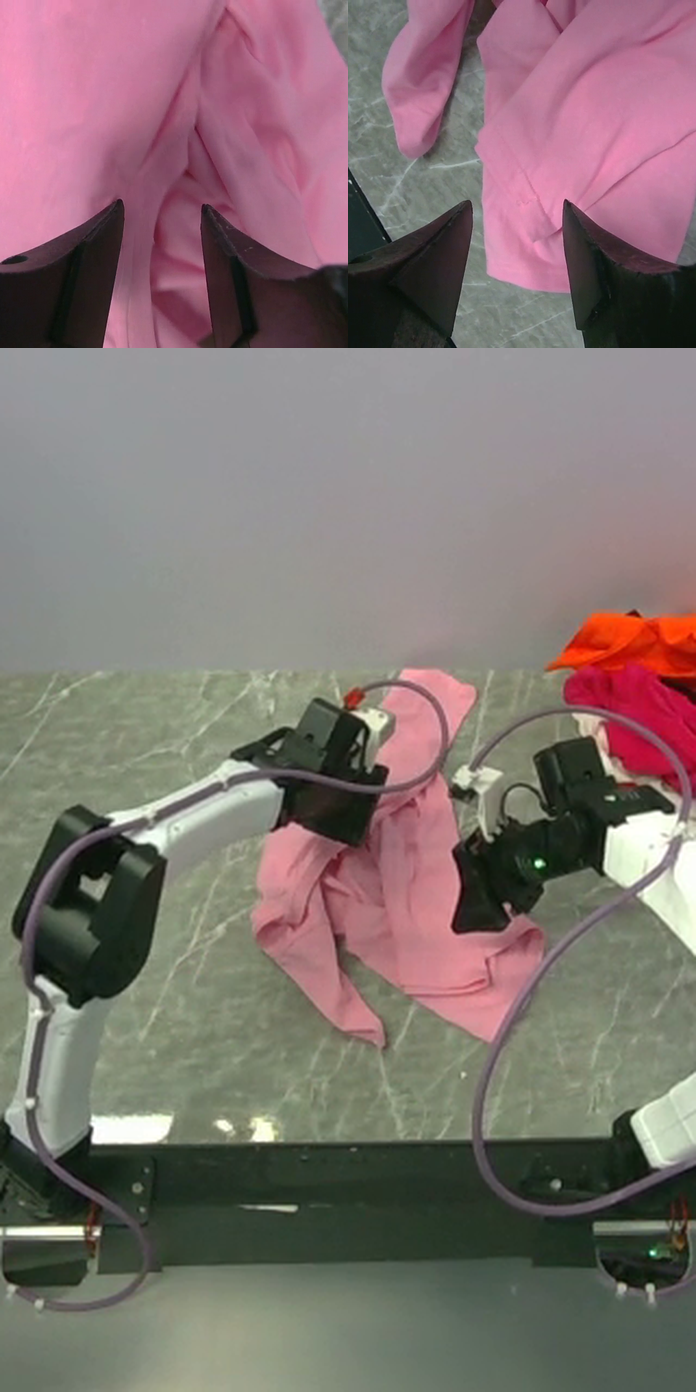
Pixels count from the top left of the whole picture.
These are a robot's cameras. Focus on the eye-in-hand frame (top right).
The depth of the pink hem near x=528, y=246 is 26 centimetres.
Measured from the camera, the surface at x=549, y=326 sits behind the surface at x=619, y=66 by 7 centimetres.
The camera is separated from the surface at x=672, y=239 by 20 centimetres.
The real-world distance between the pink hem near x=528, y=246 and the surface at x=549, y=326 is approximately 8 centimetres.
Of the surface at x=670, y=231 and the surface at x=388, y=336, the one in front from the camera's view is the surface at x=388, y=336.
